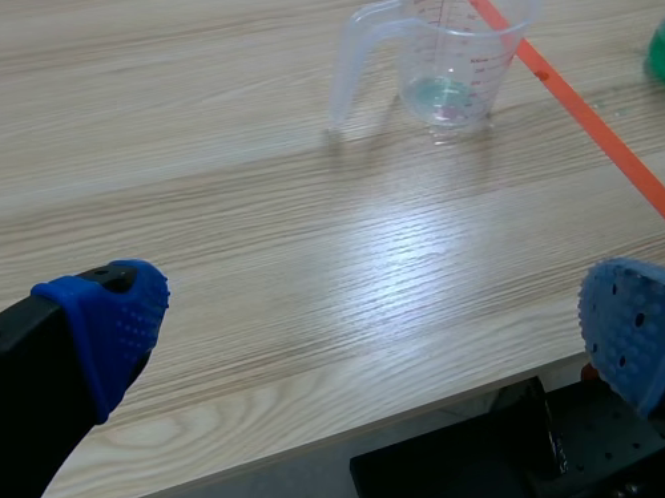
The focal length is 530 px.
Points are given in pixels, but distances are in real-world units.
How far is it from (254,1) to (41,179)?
266 millimetres

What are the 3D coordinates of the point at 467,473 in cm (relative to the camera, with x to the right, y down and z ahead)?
(12.1, 20.2, 46.3)

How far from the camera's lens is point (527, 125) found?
40.2cm

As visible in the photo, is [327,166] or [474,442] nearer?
[327,166]

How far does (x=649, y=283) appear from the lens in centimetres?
8.9

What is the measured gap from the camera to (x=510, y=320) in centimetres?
30.2

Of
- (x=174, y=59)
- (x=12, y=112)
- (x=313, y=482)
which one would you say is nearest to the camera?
(x=12, y=112)

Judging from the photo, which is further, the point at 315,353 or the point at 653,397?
the point at 315,353

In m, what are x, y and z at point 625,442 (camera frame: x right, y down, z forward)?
(0.264, 0.175, 0.462)

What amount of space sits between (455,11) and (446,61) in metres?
0.077

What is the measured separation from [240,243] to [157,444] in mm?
128

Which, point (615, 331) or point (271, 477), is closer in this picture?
point (615, 331)

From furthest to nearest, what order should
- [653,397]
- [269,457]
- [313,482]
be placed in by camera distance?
[313,482] → [269,457] → [653,397]

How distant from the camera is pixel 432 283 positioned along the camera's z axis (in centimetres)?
31.6

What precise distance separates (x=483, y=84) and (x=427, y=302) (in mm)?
162

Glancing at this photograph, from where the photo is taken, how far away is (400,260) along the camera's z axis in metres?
0.325

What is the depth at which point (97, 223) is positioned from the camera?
33.9 cm

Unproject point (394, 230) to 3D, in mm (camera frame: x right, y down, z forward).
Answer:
(40, -12, 339)

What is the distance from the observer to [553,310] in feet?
1.004

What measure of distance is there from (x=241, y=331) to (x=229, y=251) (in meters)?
0.057

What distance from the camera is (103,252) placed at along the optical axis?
0.325 meters

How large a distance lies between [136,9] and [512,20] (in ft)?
1.109

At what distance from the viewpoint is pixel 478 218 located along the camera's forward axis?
34.6 cm
